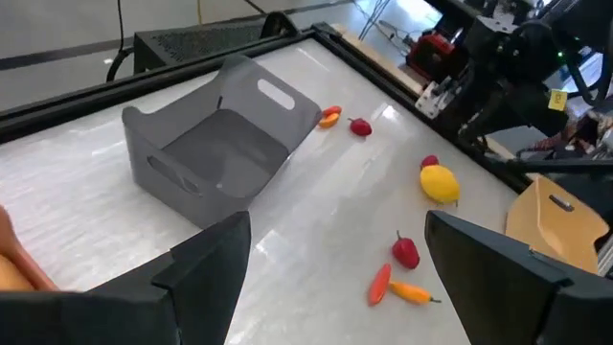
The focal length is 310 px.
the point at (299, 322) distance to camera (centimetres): 29.6
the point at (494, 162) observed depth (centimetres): 66.1
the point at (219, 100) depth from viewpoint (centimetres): 42.1
